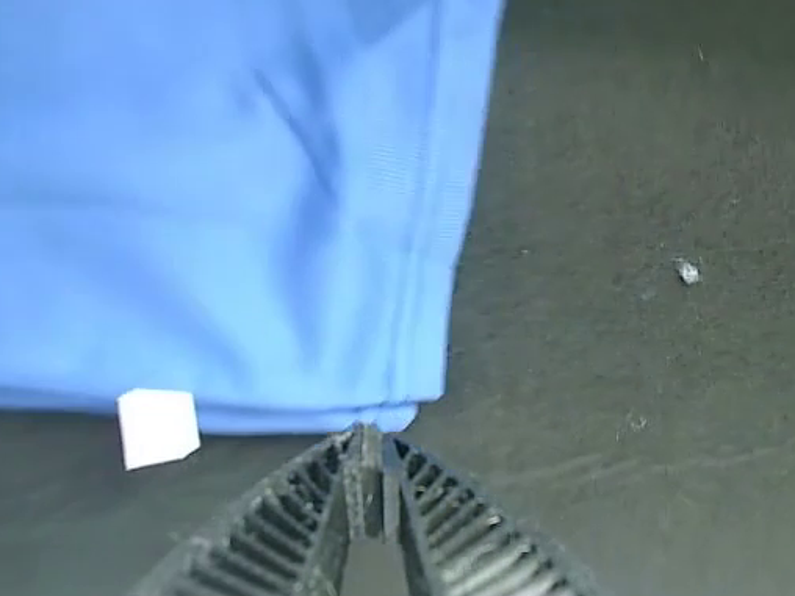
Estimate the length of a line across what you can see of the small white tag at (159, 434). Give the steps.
Physical size ≈ 2.0 cm
Edge pixels: (154, 389), (163, 462)
Size in the image = √((163 - 154)² + (462 - 389)²) = 74 px
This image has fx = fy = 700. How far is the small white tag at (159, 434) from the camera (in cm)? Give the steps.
Distance from the camera = focal length · physical size / size in the image = 700 · 2.0 / 74 = 18.9 cm
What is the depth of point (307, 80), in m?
0.202
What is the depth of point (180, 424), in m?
0.190
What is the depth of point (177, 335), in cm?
19.2
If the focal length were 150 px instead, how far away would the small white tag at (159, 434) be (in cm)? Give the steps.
Distance from the camera = focal length · physical size / size in the image = 150 · 2.0 / 74 = 4.1 cm
